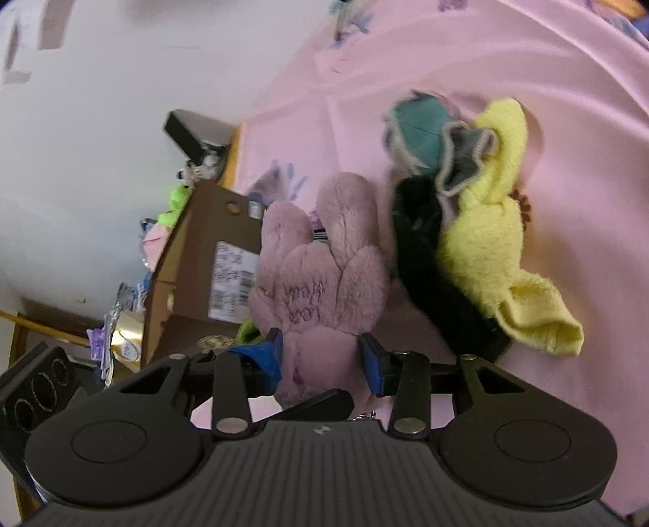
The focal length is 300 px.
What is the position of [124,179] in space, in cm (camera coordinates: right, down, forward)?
(-65.4, -28.0, 81.1)

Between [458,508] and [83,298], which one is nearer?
[458,508]

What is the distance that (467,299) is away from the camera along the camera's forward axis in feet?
0.43

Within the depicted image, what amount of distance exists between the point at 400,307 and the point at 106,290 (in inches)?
71.49

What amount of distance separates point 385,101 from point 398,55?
2.89 inches

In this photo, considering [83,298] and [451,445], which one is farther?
[83,298]

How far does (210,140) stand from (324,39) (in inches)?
17.00

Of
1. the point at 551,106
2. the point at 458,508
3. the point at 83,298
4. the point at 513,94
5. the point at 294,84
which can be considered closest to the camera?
the point at 458,508

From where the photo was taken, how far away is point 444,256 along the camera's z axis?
13.8 centimetres

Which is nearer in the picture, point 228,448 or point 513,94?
point 228,448

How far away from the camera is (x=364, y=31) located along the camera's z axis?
0.35 meters

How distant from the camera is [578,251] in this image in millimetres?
110

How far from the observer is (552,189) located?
0.415 ft

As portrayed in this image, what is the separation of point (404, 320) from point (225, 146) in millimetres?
709

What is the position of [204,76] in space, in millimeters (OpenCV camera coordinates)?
(-283, -452, 580)

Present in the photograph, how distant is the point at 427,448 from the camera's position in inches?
1.92

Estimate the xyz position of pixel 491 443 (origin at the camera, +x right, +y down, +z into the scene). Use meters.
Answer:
(0.034, 0.036, 0.046)

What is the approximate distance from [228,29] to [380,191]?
0.57 metres

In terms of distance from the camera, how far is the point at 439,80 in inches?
8.36

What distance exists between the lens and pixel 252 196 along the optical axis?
0.48 m

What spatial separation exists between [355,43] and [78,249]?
1417mm

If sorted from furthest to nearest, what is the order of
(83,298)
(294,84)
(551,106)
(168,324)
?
(83,298) > (294,84) > (168,324) > (551,106)

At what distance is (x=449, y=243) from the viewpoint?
136 mm
